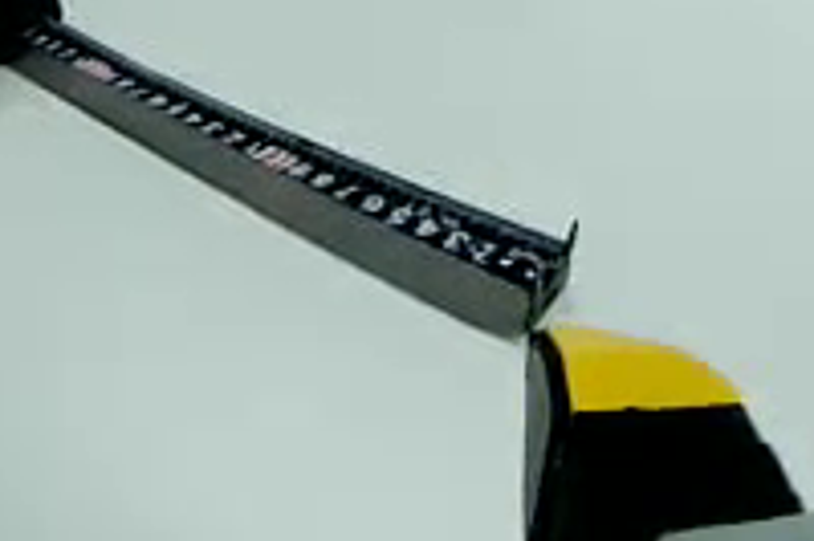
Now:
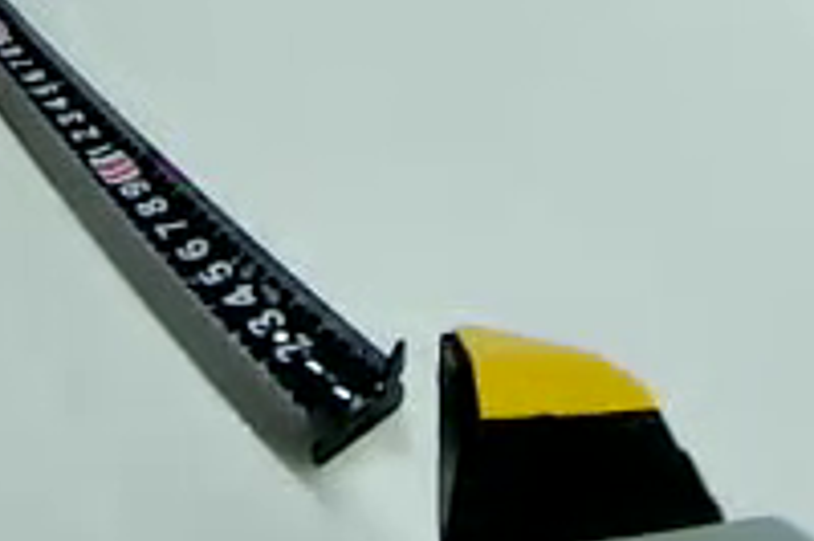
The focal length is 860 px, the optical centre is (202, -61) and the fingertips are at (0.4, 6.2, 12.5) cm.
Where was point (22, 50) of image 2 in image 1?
[136, 83]
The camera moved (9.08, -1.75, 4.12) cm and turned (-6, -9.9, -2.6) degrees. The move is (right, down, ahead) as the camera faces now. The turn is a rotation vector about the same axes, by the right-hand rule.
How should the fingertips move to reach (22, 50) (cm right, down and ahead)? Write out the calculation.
Same point in image 1: (136, 83)
Lens distortion: small
Corrected for the turn = (136, 83) rotated by (6, 9.9, 2.6) degrees = (281, -8)
Disparity in x = 281 - 22 = 259 px
Pixels from centre = 281 - 202 = 79 px
Depth = (focal length × move right - pixels from centre × move ahead) / disparity = (860 × 9.08 - 79 × 4.12) / 259 = (7808.8 - 325.48) / 259 = 7483.32 / 259 = 28.9 cm
Right of the camera ≈ -6.2 cm
Down from the camera ≈ 3.8 cm
Offset = (right, down, depth) - fingertips = (-6.2, 3.8, 28.9) - (0.4, 6.2, 12.5) = (-6.6, -2.4, 16.4) cm
Would the fingertips close on that exact spot? no
